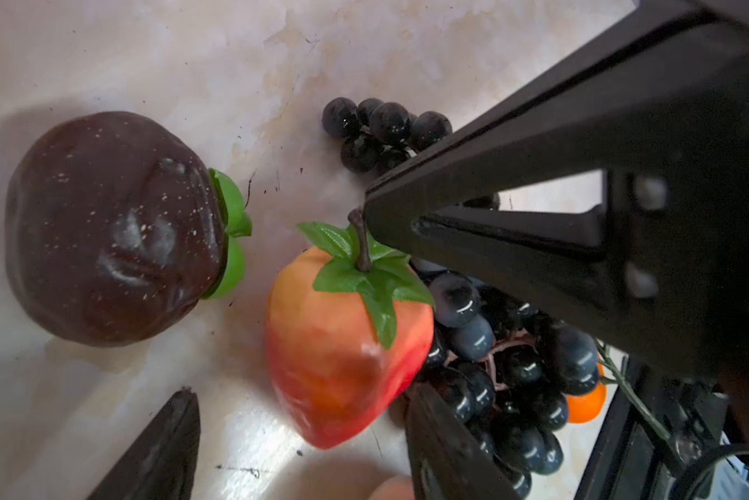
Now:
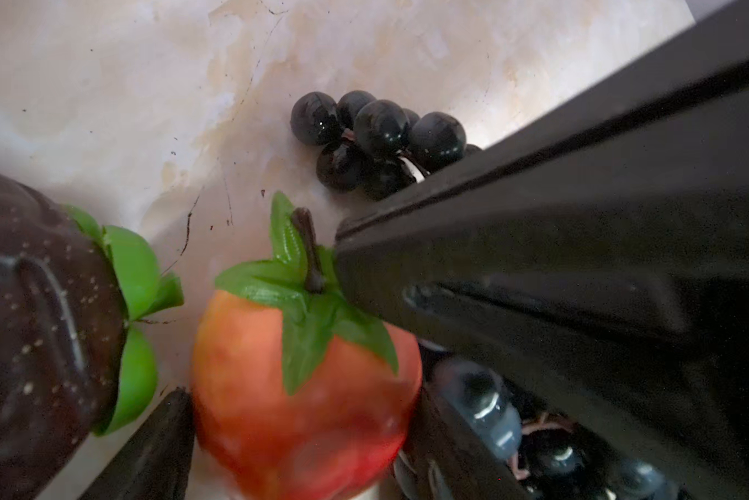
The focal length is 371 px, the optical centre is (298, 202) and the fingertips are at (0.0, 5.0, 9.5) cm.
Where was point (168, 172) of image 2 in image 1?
[236, 150]
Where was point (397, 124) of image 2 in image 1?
[402, 119]
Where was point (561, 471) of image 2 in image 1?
[528, 379]
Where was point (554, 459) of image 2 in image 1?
[523, 370]
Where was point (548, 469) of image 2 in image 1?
[519, 379]
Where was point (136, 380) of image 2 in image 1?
[233, 262]
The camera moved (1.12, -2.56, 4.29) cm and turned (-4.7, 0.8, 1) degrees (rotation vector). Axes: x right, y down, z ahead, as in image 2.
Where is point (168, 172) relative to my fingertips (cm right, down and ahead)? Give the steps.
Same point in image 1: (236, 150)
Lens distortion: small
Without the rotation = (236, 150) rotated by (4.7, -0.8, -1) degrees = (229, 120)
Shift in x = 229 − 168 = 61 px
Pixels from centre = 229 − 298 = -69 px
Depth = (focal length × move right − pixels from centre × move ahead) ÷ shift = (371 × 1.12 − (-69) × 4.29) ÷ 61 = (415.52 − (-296.01)) ÷ 61 = 711.53 ÷ 61 = 11.7 cm
Right of the camera = (x − centre x) × depth ÷ focal length = (168 − 298) × 11.7 ÷ 371 = -4.1 cm
Down from the camera = (y − centre y) × depth ÷ focal length = (172 − 202) × 11.7 ÷ 371 = -0.9 cm
From the fingertips = (right, down, depth) − fingertips = (-4.1, -0.9, 11.7) − (0.0, 5.0, 9.5) = (-4.1, -5.9, 2.2) cm
If I closed now, would that point be between the fingertips? no
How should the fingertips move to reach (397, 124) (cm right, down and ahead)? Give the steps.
Same point in image 1: (402, 119)
Lens distortion: small
Without the rotation = (402, 119) rotated by (4.7, -0.8, -1) degrees = (397, 85)
Shift in y = 85 − 124 = -39 px
Pixels from centre = 85 − 202 = -117 px
Depth = (focal length × move down − pixels from centre × move ahead) ÷ shift = (371 × (-2.56) − (-117) × 4.29) ÷ (-39) = (-949.76 − (-501.93)) ÷ (-39) = -447.83 ÷ (-39) = 11.5 cm
Right of the camera ≈ 3.1 cm
Down from the camera ≈ -2.2 cm
From the fingertips = (right, down, depth) − fingertips = (3.1, -2.2, 11.5) − (0.0, 5.0, 9.5) = (3.1, -7.2, 2.0) cm
If I closed now, would that point be between the fingertips? no
